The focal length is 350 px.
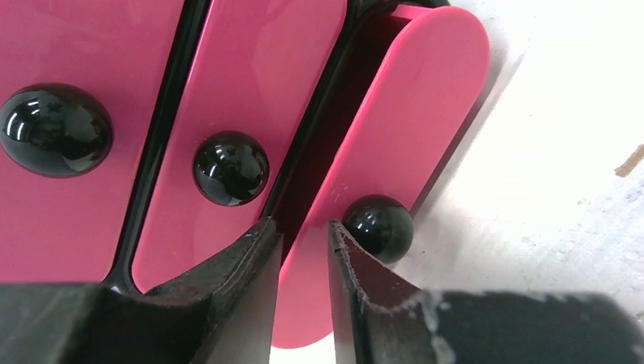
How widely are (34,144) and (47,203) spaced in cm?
3.9

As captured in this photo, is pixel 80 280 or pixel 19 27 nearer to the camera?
pixel 19 27

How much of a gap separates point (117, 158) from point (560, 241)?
0.163 m

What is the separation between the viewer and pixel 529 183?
0.134 m

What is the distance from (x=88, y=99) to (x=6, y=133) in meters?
0.025

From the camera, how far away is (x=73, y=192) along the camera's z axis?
0.437 ft

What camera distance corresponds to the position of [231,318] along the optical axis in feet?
0.228

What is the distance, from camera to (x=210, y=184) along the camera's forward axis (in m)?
0.135

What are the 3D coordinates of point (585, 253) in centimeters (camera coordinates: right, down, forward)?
(8.5, 2.3, 11.4)

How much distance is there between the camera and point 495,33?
162mm

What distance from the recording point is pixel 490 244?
0.141m

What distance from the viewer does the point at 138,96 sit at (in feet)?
0.409

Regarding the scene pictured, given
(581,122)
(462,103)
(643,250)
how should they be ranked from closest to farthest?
(643,250)
(581,122)
(462,103)

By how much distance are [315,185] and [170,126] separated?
0.064 meters

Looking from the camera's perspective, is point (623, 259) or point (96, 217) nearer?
point (623, 259)

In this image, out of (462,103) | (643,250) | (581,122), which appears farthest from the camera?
(462,103)

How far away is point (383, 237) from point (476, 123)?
0.068 m

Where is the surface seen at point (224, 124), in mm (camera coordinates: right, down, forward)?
(-40, -24, 143)

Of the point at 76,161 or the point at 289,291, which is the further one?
the point at 289,291

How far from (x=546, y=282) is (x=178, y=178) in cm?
14.5

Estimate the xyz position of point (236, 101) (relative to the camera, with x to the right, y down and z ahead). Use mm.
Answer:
(-34, -32, 140)

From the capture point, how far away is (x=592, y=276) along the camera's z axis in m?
0.111

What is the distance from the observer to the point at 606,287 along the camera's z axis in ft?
0.352
